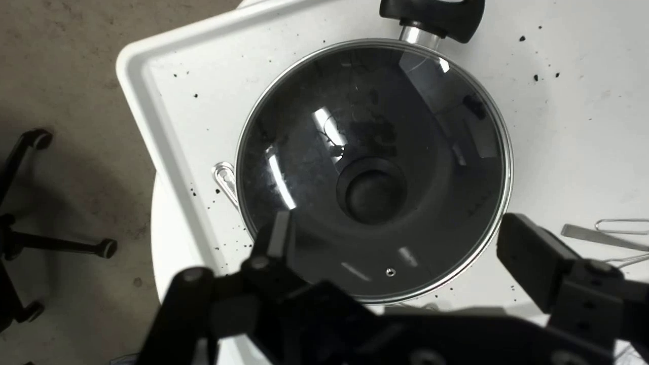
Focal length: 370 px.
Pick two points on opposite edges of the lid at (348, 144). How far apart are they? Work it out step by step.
Actual span ≈ 24.7 cm
Endpoints: (274, 83), (479, 252)
Span in the image = √((479 − 274)² + (252 − 83)²) = 266 px
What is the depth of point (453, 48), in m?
0.415
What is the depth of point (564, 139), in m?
0.435
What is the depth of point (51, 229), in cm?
144.5
